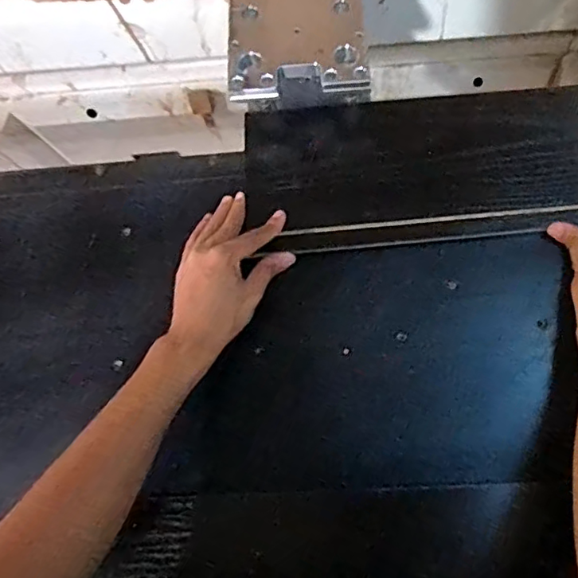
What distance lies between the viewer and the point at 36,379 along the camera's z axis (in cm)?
59.9

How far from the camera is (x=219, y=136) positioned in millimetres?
1042

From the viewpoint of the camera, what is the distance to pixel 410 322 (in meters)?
0.551

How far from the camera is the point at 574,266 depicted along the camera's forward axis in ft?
1.651

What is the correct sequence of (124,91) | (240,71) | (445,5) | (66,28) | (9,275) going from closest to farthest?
(240,71) → (9,275) → (445,5) → (66,28) → (124,91)

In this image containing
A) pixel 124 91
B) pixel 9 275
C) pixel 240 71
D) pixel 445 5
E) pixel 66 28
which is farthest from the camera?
pixel 124 91

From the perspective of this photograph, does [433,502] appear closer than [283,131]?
Yes

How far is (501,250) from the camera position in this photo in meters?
0.538

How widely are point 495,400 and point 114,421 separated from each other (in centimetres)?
33.8

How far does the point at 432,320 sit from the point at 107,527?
325 millimetres

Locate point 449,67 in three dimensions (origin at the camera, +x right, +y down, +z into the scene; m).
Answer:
(0.288, -0.396, 0.911)

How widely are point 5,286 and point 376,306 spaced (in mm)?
385

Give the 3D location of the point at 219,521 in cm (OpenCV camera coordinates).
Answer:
(-5.4, 20.6, 53.3)

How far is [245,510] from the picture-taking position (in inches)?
21.05

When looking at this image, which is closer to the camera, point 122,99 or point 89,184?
point 89,184

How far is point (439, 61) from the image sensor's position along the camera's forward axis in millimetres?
907

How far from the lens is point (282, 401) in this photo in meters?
0.556

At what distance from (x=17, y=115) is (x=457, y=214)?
2.804ft

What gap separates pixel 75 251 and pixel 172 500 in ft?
0.905

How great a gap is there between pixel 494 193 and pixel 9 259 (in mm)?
521

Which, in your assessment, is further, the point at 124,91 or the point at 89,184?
the point at 124,91

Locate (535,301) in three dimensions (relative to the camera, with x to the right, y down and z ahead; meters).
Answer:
(0.252, 0.013, 0.521)

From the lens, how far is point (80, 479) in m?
0.460
